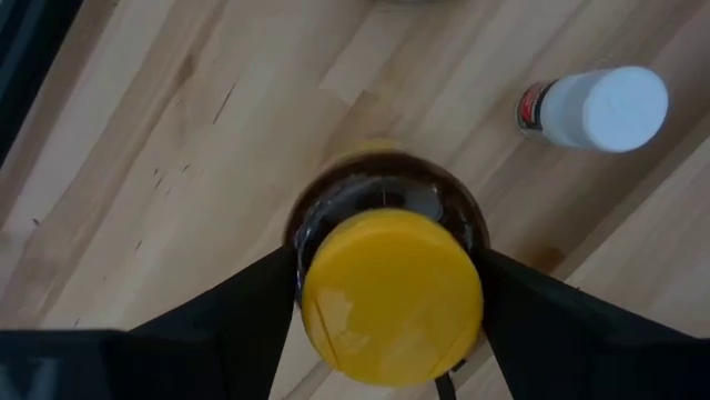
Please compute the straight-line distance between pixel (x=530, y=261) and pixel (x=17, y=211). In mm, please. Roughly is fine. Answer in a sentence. From pixel (x=530, y=261) to pixel (x=17, y=211) it is 330 mm.
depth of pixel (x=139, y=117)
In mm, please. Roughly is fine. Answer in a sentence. From the lens, pixel (x=139, y=117) is about 212 mm away.
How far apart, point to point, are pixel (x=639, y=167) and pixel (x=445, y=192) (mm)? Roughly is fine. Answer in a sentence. Measured in 3D, the distance from pixel (x=639, y=167) to pixel (x=445, y=192) is 181 mm.
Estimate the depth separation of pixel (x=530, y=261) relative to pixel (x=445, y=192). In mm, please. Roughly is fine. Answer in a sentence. From the camera, pixel (x=530, y=261) is more distant than pixel (x=445, y=192) by 124 mm.
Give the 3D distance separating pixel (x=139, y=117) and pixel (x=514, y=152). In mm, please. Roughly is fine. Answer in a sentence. The Euclidean distance from pixel (x=139, y=117) to pixel (x=514, y=152) measures 224 mm.
